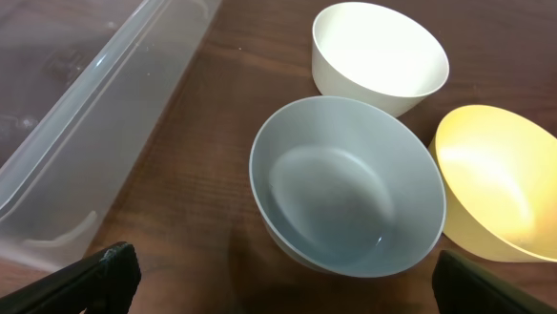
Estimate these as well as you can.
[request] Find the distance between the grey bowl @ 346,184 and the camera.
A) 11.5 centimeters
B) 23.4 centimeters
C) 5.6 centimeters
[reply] B) 23.4 centimeters
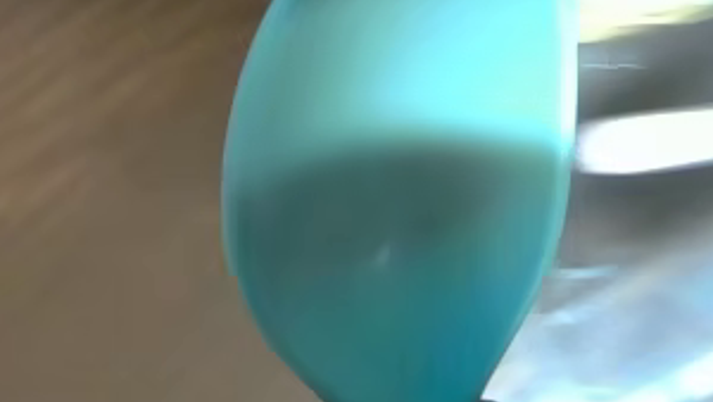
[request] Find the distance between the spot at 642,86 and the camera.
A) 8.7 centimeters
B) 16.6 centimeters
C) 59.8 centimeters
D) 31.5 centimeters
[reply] D) 31.5 centimeters
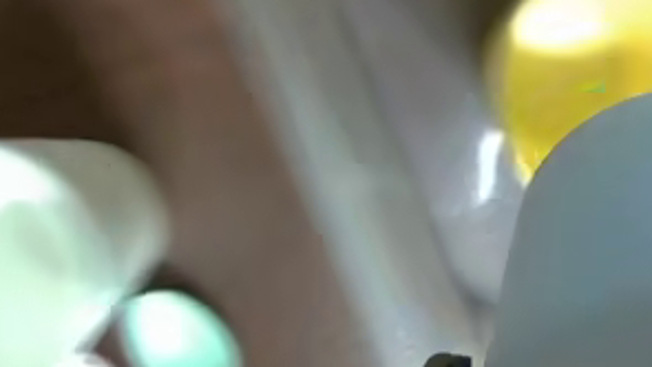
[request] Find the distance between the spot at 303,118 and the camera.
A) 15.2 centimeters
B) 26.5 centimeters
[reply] B) 26.5 centimeters
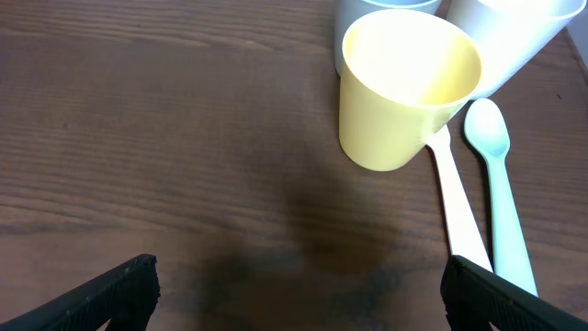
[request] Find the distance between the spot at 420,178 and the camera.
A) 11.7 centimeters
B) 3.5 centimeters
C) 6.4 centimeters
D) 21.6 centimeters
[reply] D) 21.6 centimeters
